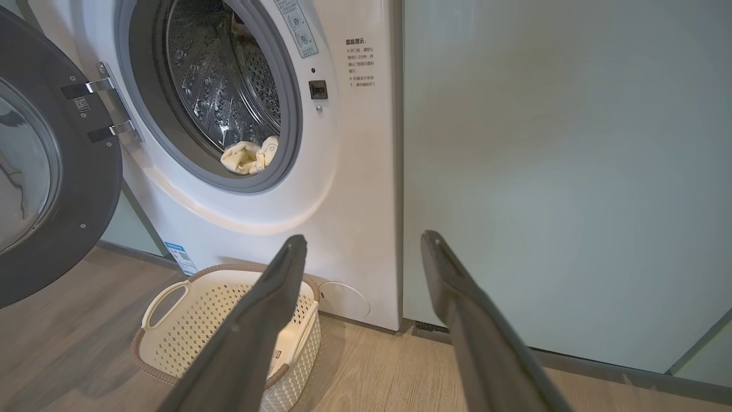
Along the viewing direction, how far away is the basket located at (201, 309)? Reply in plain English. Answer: Approximately 577 mm.
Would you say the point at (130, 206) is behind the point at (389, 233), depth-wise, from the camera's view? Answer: yes
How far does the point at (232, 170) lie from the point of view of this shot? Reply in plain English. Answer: Roughly 522 mm from the viewpoint.
